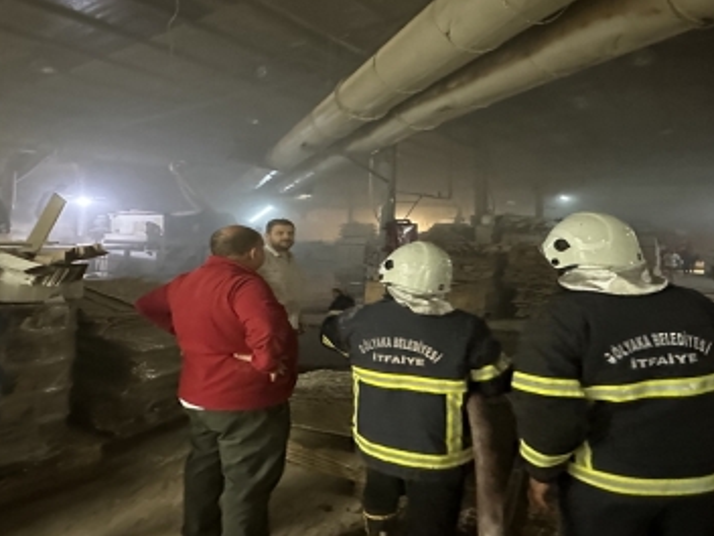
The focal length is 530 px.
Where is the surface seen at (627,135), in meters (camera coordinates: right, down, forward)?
(5.90, -2.90, 11.27)

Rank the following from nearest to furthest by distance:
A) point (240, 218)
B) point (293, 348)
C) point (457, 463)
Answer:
point (457, 463) < point (293, 348) < point (240, 218)

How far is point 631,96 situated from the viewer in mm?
8618

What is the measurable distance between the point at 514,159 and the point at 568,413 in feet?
44.0

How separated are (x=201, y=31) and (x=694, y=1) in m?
5.47

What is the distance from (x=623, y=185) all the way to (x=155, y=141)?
14672 mm

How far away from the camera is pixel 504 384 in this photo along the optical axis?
7.05 feet

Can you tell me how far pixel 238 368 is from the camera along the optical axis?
93.2 inches

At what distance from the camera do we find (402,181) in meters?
15.2

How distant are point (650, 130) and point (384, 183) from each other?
586cm

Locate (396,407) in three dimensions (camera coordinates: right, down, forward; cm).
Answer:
(16, 54, 213)

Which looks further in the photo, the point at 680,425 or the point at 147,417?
the point at 147,417

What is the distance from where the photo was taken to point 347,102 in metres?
5.59

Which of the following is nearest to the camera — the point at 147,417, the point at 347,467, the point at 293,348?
the point at 293,348

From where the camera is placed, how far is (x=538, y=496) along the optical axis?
201 centimetres

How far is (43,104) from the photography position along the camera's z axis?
9.39 m

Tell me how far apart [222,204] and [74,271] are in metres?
9.54

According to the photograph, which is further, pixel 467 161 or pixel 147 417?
pixel 467 161

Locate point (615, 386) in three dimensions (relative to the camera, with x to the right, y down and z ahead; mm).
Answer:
(802, 364, 1652)

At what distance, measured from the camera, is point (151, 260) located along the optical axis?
37.1 ft

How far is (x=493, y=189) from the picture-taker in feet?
54.2

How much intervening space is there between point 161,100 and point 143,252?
3853 mm

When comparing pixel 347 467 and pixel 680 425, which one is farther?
pixel 347 467
